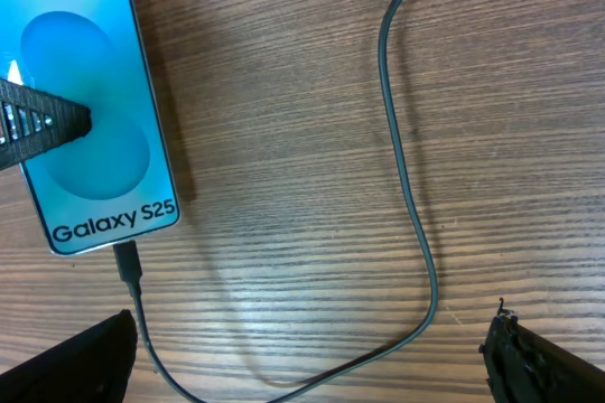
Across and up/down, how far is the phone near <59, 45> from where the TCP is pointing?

5.0 inches to the left, 2.6 inches up

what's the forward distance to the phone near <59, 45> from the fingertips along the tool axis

approximately 4.8 inches

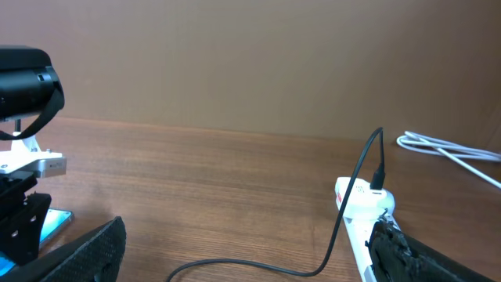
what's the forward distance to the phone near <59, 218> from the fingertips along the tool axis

approximately 7.4 inches

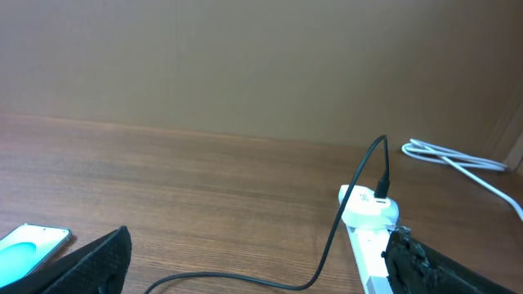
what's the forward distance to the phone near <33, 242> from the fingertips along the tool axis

approximately 6.1 inches

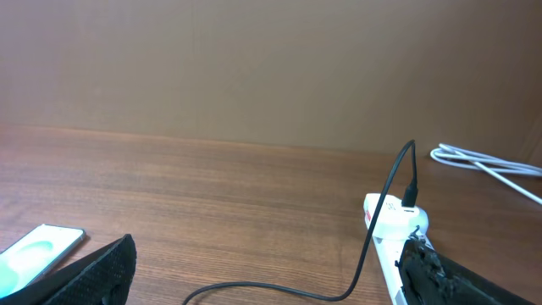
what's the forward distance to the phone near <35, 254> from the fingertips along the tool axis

approximately 6.3 inches

